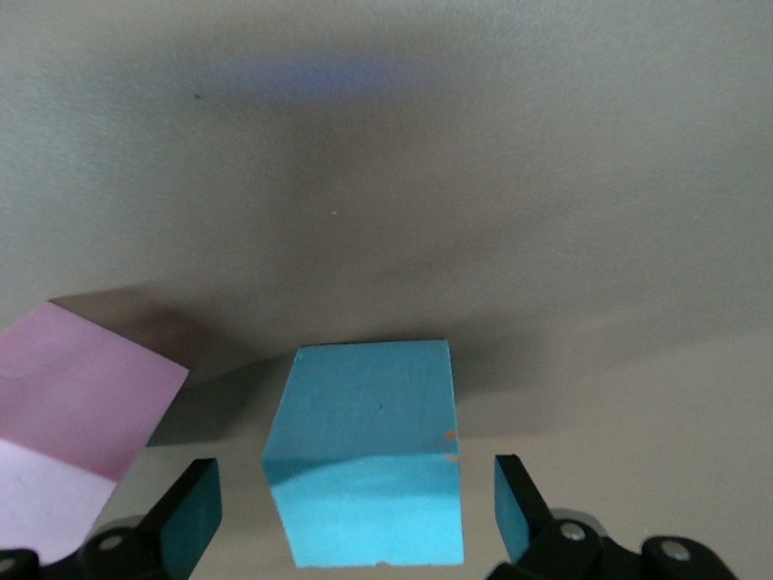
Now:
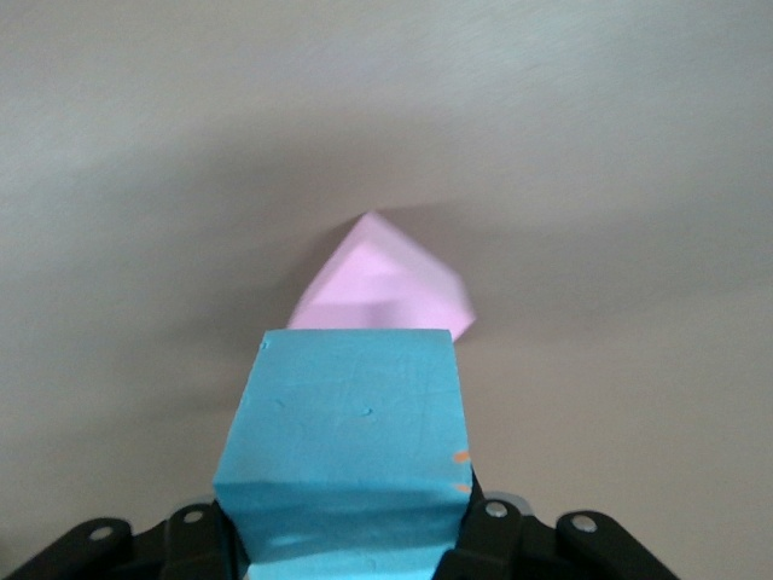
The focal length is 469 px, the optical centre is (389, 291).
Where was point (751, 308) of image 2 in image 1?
[594, 391]
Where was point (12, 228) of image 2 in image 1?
out of view
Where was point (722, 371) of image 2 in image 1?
[569, 458]
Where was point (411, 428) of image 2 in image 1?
moved
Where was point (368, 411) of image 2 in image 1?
moved
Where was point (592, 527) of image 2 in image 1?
on the gripper
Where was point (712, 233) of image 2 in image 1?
[521, 306]
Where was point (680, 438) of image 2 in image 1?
hidden
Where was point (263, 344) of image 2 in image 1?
moved
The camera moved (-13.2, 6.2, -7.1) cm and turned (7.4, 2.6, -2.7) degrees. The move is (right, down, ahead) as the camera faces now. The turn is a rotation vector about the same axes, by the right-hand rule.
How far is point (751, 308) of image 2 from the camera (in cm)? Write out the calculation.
In image 1: (594, 391)
Lens distortion: small
Corrected for the turn = (594, 391) rotated by (-7.4, -2.6, 2.7) degrees = (570, 463)
Parallax in x = 570 - 751 = -181 px
Pixels from centre = 570 - 389 = 181 px
Depth = (focal length · move right - pixels from centre · move ahead) / parallax = (469 · (-13.2) - 181 · (-7.1)) / (-181) = (-6190.8 - (-1285.1)) / (-181) = -4905.7 / (-181) = 27.1 cm
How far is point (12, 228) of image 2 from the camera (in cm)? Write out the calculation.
In image 1: out of view, so can't triangulate
Depth ≈ 25.2 cm
